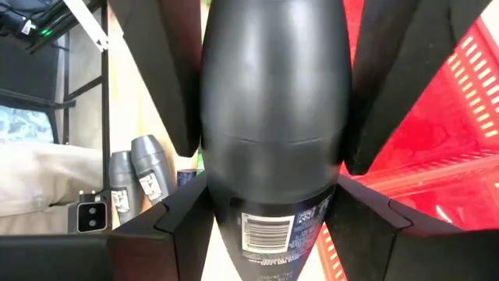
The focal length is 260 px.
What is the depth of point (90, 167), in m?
0.711
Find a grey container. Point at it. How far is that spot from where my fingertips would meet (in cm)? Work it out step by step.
Where the fingertips would meet: pixel (273, 184), depth ≈ 10.9 cm
Grey container: pixel (150, 159), depth ≈ 34.6 cm
Ahead = object depth - fingertip depth = 34.6 - 10.9 = 23.7 cm
Right of the fingertips ≈ -14.4 cm
Down from the fingertips ≈ 0.7 cm
Distance = sqrt(ahead^2 + right^2 + down^2) = sqrt(23.7^2 + (-14.4)^2 + 0.7^2) = 27.7 cm
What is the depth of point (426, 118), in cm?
23.5
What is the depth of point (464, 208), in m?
0.213
